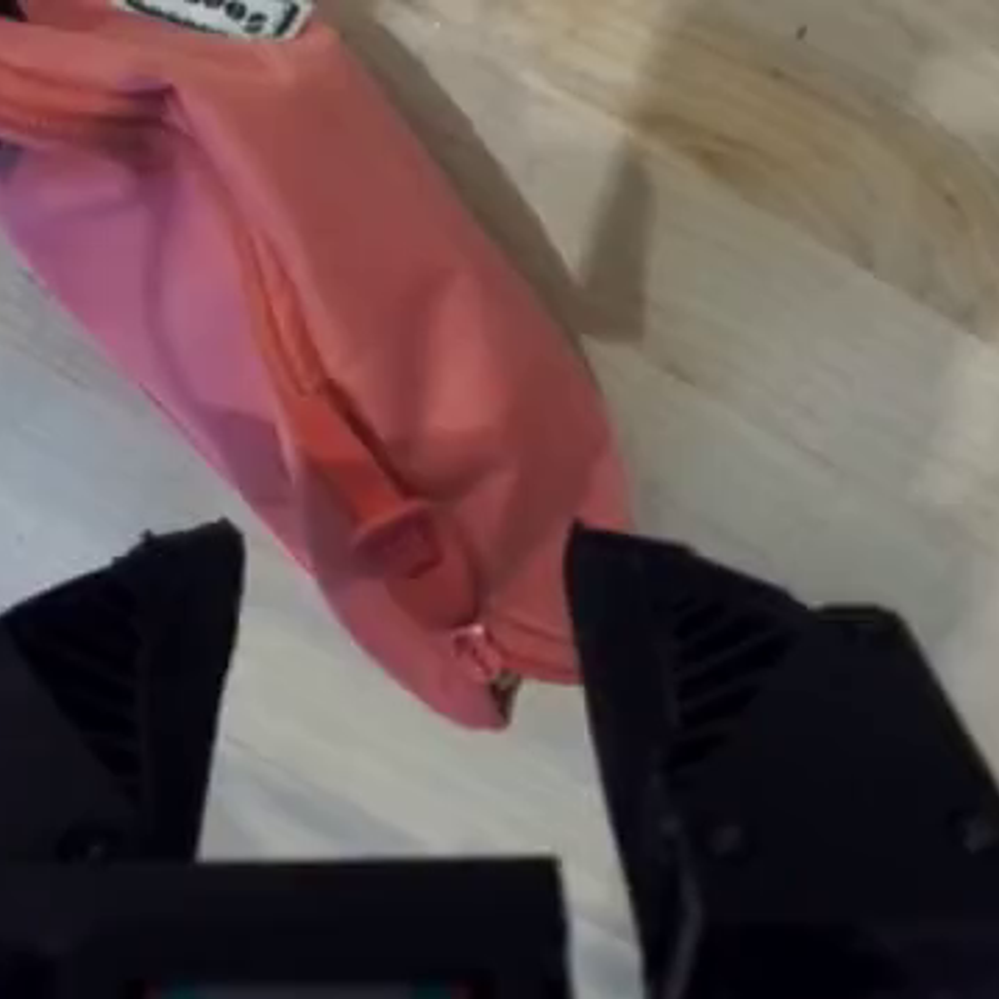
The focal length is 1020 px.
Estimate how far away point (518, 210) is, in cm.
25.5
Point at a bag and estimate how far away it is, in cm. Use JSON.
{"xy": [221, 198], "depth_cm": 18.8}
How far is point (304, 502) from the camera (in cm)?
19.8
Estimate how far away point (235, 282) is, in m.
0.20
